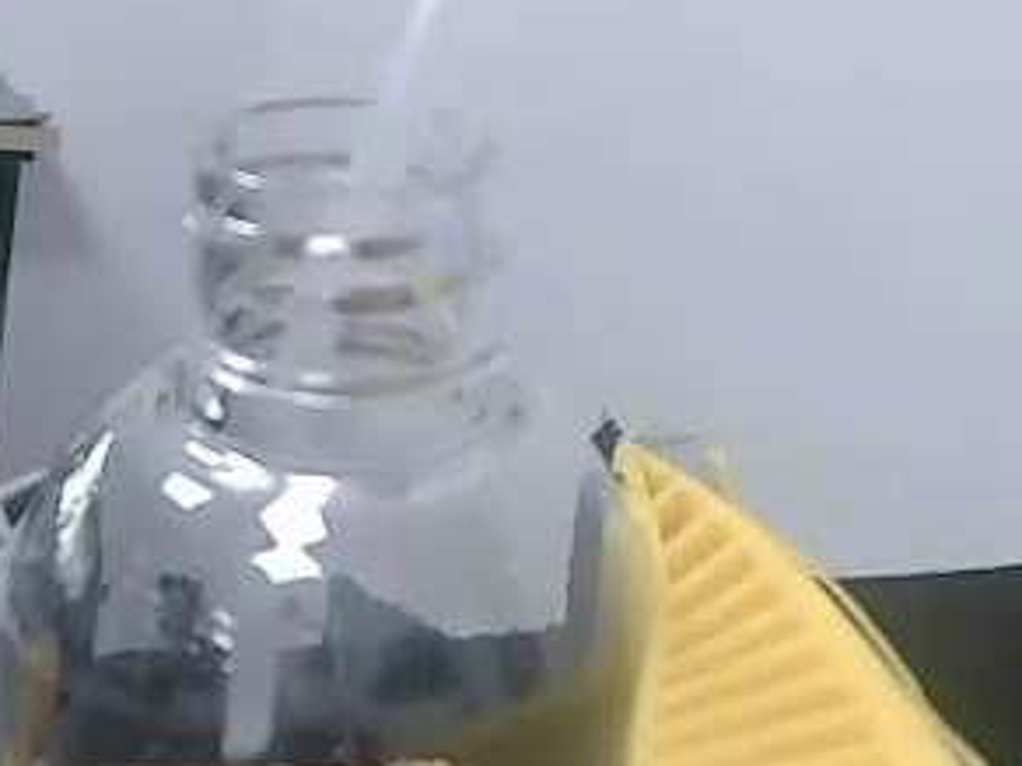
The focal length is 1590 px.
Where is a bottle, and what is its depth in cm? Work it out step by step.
Pixel: (330, 589)
Edge pixels: (8, 580), (638, 580)
Size in the image = 638 - 8 = 630 px
Real size ~ 4.3 cm
Distance = focal length * real size / size in the image = 1590 * 4.3 / 630 = 10.9 cm
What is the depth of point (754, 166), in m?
1.030
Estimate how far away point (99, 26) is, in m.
1.708
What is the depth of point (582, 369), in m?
1.173
